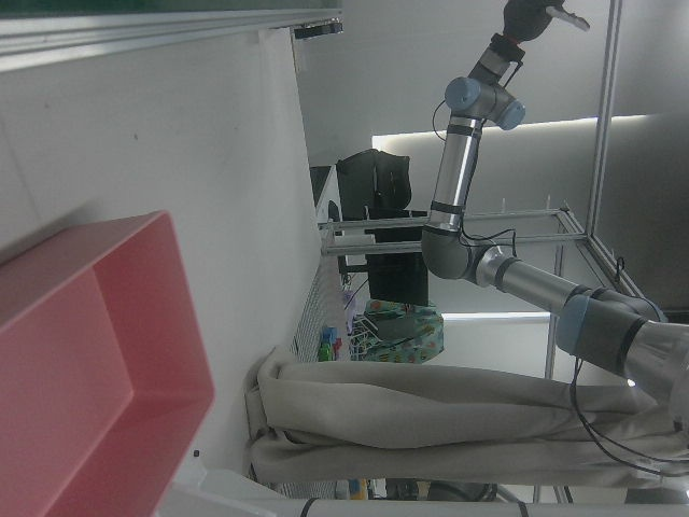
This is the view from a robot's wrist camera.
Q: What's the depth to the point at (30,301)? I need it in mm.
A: I'd estimate 328 mm.
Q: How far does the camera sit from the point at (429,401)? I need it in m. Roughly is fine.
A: Estimated at 0.99 m.
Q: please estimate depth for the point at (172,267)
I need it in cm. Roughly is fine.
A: 54 cm.
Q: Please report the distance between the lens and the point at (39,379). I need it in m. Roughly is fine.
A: Somewhere near 0.46 m.
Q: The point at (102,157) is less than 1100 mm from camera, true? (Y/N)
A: Y
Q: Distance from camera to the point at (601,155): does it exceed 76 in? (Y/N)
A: N
